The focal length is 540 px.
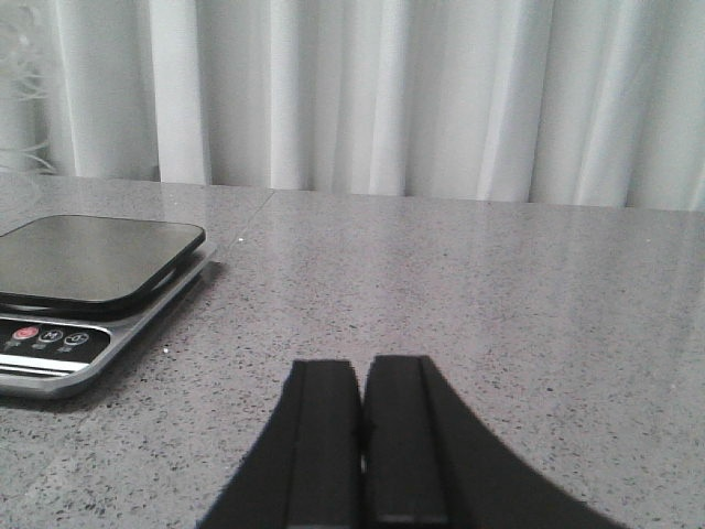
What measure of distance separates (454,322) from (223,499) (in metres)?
0.32

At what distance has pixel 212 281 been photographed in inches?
16.75

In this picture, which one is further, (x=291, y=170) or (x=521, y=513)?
(x=291, y=170)

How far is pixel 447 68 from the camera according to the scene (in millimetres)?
678

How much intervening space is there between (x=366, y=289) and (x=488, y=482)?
35.5cm

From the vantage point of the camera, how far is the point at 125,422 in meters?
0.27

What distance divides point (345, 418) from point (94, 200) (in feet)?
2.02

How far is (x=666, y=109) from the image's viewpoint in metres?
0.67

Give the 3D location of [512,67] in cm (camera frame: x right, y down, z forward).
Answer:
(19.4, -21.8, 64.7)

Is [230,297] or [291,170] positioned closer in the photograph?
[230,297]

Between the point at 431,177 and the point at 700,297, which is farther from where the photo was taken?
the point at 431,177

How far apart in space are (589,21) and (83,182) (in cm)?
64.8

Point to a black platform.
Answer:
(94, 257)

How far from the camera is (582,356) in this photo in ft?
1.12

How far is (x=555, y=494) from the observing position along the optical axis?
0.07 meters

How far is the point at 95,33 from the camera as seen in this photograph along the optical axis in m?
0.67

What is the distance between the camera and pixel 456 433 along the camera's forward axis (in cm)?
8.0

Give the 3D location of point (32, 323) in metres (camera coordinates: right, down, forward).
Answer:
(-0.177, 0.040, 0.307)
